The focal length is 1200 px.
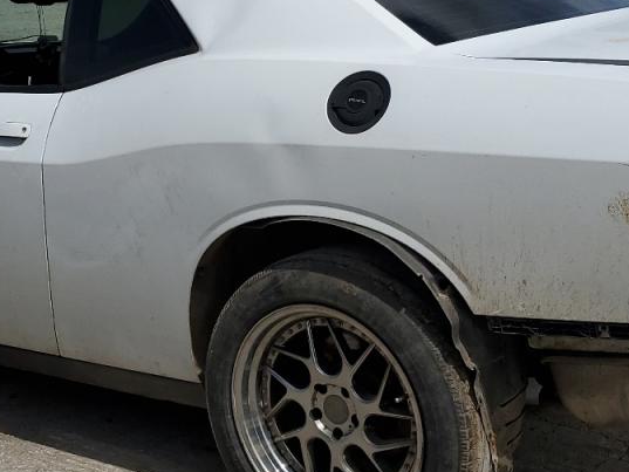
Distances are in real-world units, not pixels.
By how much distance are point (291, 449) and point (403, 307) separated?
1.96 feet

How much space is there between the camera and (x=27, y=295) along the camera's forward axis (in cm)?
362

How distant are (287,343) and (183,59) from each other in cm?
83

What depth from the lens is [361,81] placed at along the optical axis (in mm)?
2945

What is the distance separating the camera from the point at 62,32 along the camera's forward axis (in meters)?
3.64

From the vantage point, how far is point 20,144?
11.5 feet

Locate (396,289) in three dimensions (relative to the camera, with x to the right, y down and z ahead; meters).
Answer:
(0.20, 0.13, 2.89)

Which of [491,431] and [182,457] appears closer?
[491,431]

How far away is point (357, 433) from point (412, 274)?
457 mm

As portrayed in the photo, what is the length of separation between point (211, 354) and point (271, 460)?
325 millimetres

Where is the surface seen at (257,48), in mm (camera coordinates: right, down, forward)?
(-152, -495, 3157)

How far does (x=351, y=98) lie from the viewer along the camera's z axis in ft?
9.60

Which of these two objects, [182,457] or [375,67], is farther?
[182,457]

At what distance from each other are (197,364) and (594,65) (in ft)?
4.45

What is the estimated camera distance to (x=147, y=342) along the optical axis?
134 inches

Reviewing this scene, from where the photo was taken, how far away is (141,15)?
3438 millimetres

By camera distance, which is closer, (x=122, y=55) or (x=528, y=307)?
(x=528, y=307)

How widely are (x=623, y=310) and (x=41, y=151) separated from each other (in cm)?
172

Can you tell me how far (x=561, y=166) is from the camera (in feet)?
8.66

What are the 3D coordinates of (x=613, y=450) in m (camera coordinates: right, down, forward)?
(0.92, 0.66, 3.75)

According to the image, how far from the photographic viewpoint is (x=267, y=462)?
3.21 metres
